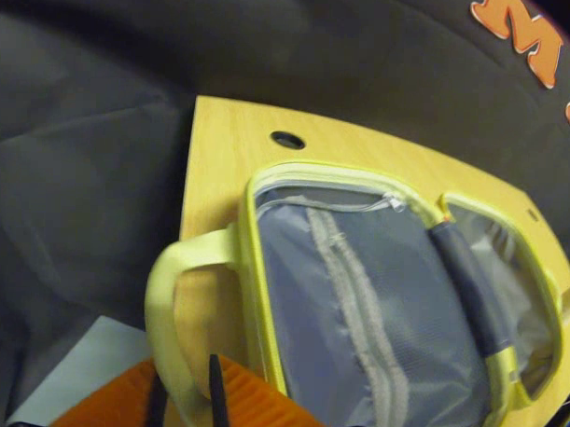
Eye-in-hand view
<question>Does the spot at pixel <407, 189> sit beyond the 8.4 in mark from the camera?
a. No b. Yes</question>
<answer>b</answer>
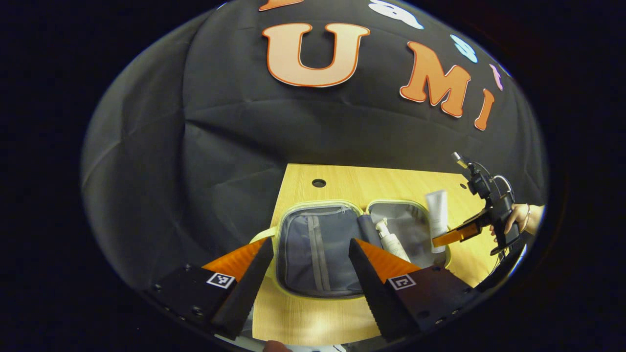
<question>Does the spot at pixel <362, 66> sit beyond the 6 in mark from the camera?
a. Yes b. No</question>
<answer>a</answer>
